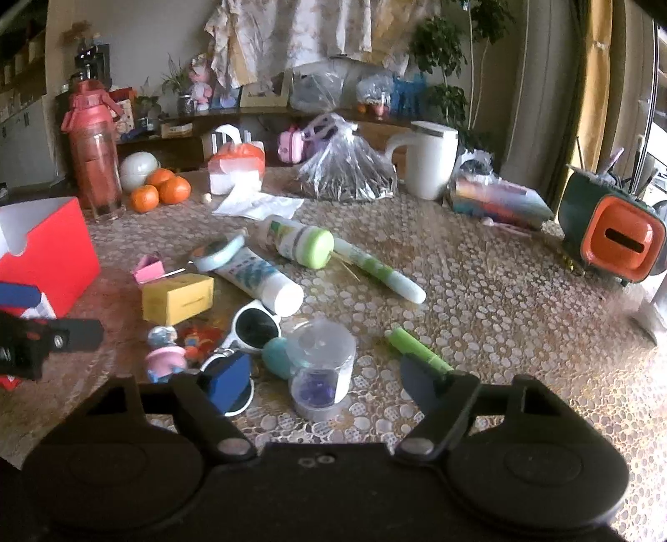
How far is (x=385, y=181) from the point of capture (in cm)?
50.6

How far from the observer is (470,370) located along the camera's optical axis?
0.802 feet

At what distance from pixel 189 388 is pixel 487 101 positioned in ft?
5.99

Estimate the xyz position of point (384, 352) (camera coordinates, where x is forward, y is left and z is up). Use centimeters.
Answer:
(25.9, -4.9, -5.8)

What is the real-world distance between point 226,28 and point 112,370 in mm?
2016

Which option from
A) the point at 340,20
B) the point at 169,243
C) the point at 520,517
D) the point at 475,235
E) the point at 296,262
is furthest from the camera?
the point at 340,20

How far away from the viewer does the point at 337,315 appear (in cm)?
29.2

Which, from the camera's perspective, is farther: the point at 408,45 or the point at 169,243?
the point at 408,45

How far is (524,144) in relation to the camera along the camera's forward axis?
122.4cm

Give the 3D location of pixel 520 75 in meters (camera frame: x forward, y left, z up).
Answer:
(1.079, -0.987, 1.069)

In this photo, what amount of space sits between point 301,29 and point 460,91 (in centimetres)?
94.2

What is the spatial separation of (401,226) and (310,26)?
1.62 meters

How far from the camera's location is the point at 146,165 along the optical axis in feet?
1.63

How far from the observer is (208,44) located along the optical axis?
57.98 inches

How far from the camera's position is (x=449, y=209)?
1.679 ft

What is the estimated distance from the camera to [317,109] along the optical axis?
4.736 feet

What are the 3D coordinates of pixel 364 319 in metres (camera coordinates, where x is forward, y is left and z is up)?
(0.291, -0.036, -0.032)

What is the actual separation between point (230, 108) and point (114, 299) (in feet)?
6.10

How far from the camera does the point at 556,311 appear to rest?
0.31 m

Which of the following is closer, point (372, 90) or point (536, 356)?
point (536, 356)

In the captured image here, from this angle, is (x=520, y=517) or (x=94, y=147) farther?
(x=94, y=147)

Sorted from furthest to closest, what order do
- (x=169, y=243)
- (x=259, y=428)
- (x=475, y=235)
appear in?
(x=475, y=235) > (x=169, y=243) > (x=259, y=428)

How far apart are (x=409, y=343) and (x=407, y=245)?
0.19m
